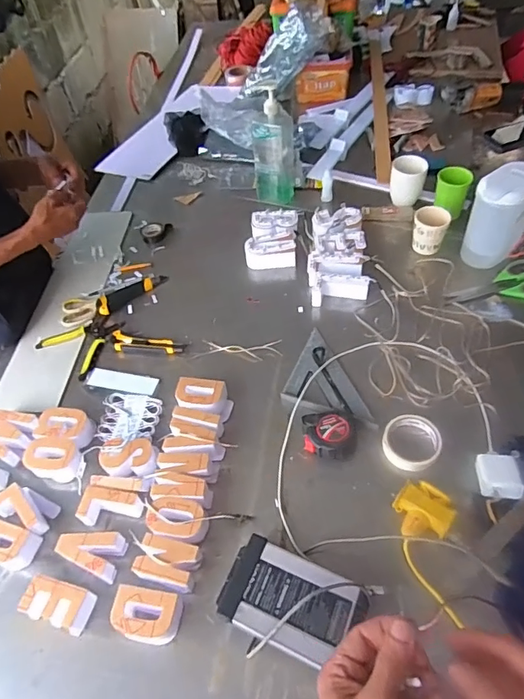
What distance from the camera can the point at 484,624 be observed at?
61.5 cm

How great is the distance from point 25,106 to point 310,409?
7.032 ft

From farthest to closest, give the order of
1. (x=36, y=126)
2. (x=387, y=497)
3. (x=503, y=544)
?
(x=36, y=126) > (x=387, y=497) > (x=503, y=544)

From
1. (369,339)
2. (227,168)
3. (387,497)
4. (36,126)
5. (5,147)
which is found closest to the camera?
(387,497)

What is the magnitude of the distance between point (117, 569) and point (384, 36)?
203.8 centimetres

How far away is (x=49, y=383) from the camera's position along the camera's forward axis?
0.917 meters

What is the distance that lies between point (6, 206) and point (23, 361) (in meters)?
0.406

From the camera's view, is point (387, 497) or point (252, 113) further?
point (252, 113)

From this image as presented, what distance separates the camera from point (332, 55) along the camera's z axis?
154.3cm

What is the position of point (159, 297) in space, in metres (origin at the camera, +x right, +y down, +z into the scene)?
(-0.228, -0.115, 1.043)

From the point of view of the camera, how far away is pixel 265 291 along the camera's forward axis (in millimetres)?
1019

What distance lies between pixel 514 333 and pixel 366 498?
0.448 metres

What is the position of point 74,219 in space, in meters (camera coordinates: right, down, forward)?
(-0.376, -0.261, 0.942)

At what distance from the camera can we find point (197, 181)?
4.468ft

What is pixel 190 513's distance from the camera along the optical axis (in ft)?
2.297

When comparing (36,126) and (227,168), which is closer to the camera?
(227,168)

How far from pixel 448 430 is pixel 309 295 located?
0.393 meters

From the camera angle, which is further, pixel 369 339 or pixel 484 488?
pixel 369 339

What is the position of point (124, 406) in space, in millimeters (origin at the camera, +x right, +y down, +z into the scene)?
(-255, 106, 868)

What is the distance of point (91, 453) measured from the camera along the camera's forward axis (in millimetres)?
807

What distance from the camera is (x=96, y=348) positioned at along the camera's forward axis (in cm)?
96.5

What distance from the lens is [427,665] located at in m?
0.342

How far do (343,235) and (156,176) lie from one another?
639 millimetres
